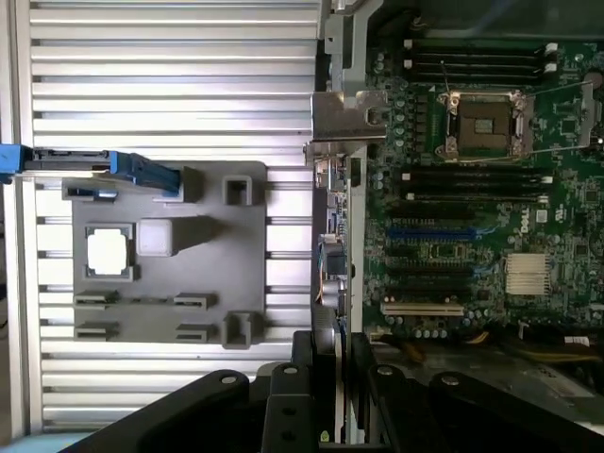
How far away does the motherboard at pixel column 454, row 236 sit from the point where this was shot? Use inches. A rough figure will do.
Approximately 16 inches

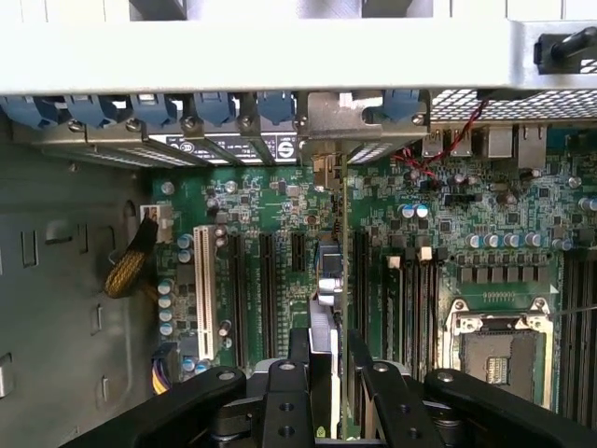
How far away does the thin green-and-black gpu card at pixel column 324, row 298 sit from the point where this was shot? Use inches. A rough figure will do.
Approximately 6 inches

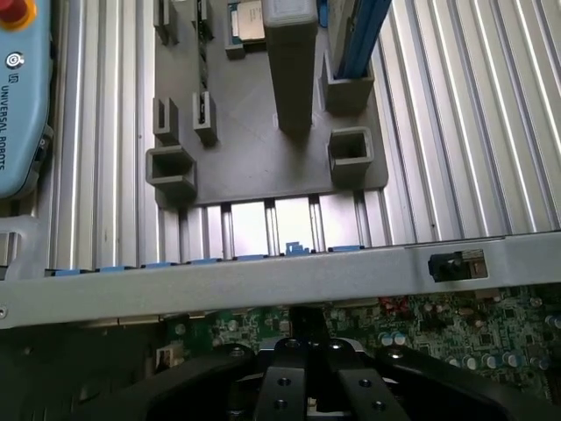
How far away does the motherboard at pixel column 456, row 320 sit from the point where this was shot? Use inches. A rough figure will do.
Approximately 10 inches

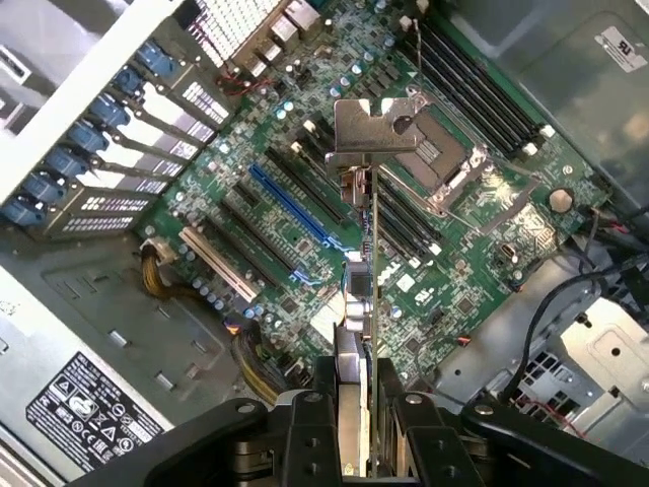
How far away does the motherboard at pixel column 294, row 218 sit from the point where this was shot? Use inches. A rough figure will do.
Approximately 14 inches

